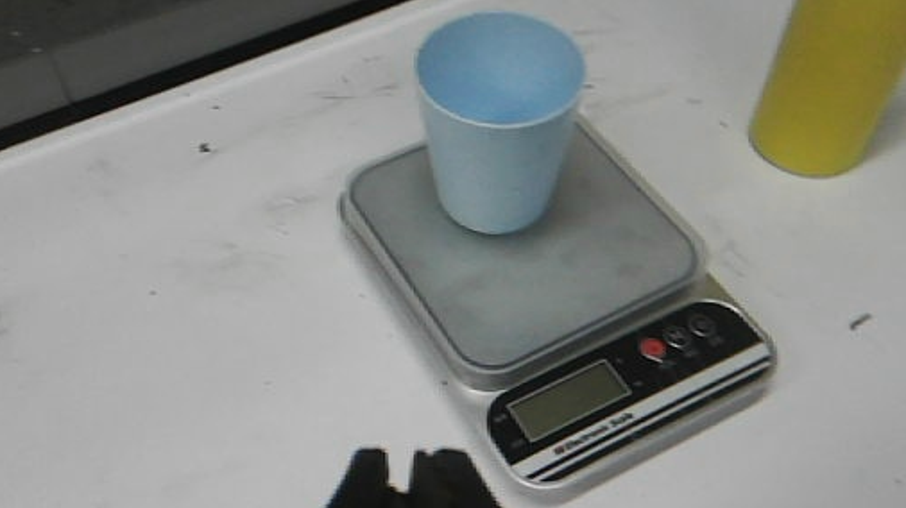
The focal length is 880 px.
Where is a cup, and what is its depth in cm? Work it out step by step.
Pixel: (500, 76)
Opposite edges: (500, 13), (500, 233)
Apparent size = 233 - 13 = 220 px
Physical size: about 10.0 cm
Depth = focal length * physical size / apparent size = 880 * 10.0 / 220 = 40.0 cm
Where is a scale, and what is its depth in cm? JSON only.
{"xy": [584, 331], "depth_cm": 40.4}
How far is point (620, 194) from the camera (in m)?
0.450
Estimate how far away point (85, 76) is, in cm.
53.0
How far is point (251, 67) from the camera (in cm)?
56.8
